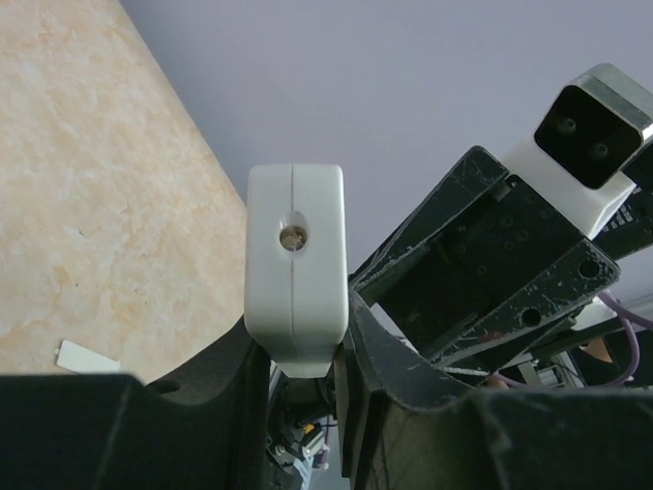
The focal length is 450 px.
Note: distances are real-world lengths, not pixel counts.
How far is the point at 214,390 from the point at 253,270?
24 mm

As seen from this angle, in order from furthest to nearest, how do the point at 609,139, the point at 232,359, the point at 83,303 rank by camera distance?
the point at 83,303 → the point at 609,139 → the point at 232,359

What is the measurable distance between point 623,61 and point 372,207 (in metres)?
0.452

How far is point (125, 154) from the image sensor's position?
1.858 ft

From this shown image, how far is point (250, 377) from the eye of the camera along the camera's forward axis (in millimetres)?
90

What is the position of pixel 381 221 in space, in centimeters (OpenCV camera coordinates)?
(10.3, -4.5, 85.4)

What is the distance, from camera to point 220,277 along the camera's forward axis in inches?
25.44

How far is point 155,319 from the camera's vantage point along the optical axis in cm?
49.1

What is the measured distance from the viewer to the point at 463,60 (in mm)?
729

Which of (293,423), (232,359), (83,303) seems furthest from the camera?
(293,423)

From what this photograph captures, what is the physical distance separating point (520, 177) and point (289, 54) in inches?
24.96

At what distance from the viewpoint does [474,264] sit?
0.227 metres

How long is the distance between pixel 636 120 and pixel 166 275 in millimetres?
484

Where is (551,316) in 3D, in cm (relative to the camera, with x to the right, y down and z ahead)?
(9.8, 3.1, 19.8)

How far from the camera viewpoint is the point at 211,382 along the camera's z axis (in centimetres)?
7.7

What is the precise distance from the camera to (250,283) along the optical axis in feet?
0.287

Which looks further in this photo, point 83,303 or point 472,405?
point 83,303

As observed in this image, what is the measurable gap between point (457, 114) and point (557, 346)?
41.0 cm

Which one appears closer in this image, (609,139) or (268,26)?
(609,139)

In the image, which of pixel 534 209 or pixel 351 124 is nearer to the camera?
pixel 534 209

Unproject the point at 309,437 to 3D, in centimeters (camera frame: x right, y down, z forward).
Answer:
(-2.5, 27.9, 64.6)

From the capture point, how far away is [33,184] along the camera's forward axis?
0.420 meters

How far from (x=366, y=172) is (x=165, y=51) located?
42.9cm
